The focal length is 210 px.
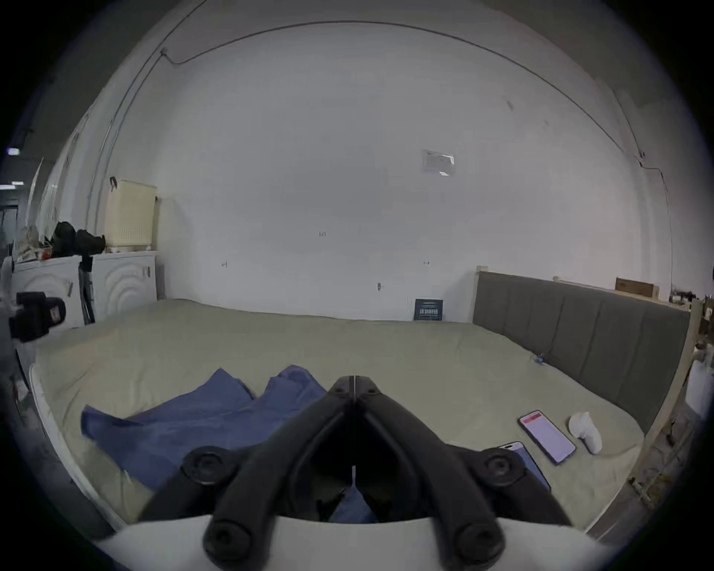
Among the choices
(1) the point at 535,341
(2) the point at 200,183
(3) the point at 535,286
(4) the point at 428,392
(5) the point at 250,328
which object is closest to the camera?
(4) the point at 428,392

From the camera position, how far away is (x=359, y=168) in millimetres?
1117

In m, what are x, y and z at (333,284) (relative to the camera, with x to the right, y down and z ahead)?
(-0.134, -0.006, 1.197)

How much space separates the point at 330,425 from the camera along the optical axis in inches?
2.68

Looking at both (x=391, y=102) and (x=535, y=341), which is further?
(x=391, y=102)

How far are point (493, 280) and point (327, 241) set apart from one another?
0.931m

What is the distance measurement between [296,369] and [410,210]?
1.037 meters

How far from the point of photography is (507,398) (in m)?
0.402

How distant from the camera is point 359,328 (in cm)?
100.6

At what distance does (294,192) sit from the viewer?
1.127 metres

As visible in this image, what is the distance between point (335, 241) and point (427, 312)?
67.8cm

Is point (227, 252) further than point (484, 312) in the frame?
Yes

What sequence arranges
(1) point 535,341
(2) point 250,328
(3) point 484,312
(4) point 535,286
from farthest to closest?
(3) point 484,312 → (2) point 250,328 → (4) point 535,286 → (1) point 535,341

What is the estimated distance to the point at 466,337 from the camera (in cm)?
84.2

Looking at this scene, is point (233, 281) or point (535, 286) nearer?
point (535, 286)

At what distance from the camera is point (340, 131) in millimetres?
1079

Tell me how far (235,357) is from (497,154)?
1885mm

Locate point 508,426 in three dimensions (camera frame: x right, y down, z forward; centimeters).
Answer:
(33.1, 30.7, 31.5)

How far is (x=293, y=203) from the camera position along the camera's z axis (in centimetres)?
113.5

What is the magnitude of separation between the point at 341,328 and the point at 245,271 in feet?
2.297

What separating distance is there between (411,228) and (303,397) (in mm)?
1041

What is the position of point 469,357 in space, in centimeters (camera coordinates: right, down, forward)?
(39.7, 25.4, 65.1)

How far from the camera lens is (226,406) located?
13.99 inches
